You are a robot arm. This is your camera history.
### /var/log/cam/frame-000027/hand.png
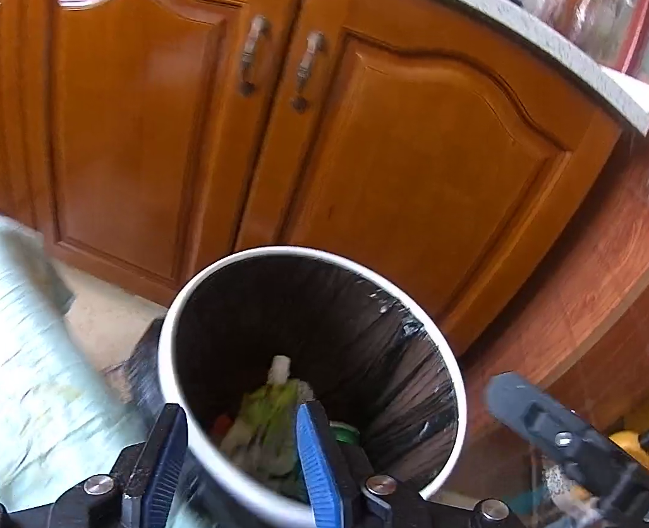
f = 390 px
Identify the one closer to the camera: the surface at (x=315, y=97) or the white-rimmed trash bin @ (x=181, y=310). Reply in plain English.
The white-rimmed trash bin @ (x=181, y=310) is closer.

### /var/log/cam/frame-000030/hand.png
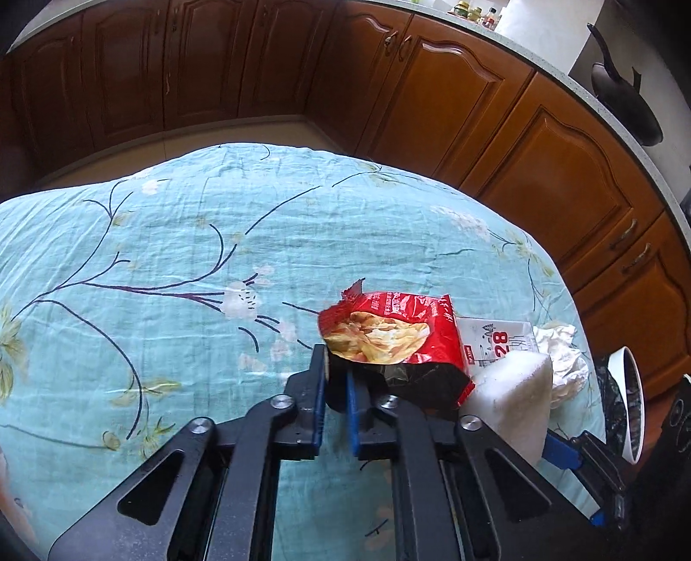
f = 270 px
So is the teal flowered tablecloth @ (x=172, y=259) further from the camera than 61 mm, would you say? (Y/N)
Y

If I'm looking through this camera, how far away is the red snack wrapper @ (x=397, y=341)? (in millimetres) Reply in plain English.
Somewhere near 98 mm.

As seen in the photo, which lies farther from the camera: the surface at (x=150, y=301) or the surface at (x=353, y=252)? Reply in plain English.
The surface at (x=353, y=252), I'd say.

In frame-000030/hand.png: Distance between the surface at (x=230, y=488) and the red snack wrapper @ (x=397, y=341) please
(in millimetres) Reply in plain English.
It comes to 76 mm.

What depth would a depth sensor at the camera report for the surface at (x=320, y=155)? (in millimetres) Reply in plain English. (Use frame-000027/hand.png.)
526 mm, roughly.

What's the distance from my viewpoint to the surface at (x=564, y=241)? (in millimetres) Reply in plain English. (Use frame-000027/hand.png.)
Somewhere near 600 mm.

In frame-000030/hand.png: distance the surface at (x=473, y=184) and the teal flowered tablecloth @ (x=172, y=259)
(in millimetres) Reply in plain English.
Straight line: 771 mm.

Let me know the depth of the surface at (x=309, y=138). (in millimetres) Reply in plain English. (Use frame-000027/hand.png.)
Close to 509 mm.

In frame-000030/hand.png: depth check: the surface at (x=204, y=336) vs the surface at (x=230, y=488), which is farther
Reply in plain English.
Farther: the surface at (x=204, y=336)

